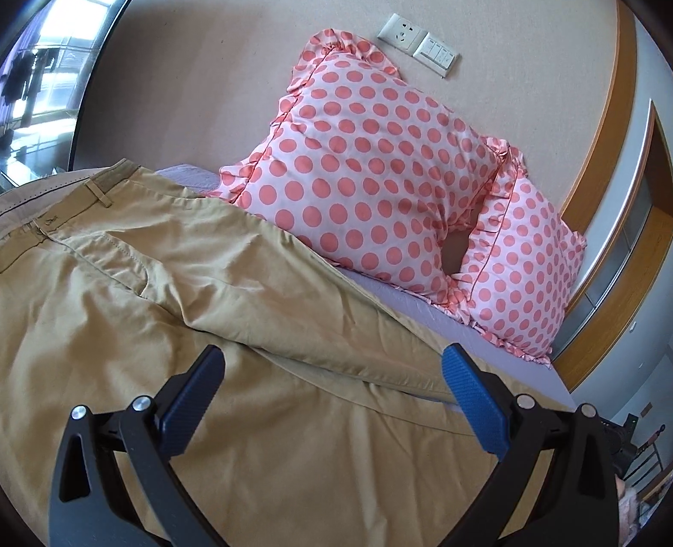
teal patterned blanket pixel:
Not visible
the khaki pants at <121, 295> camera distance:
0.147 meters
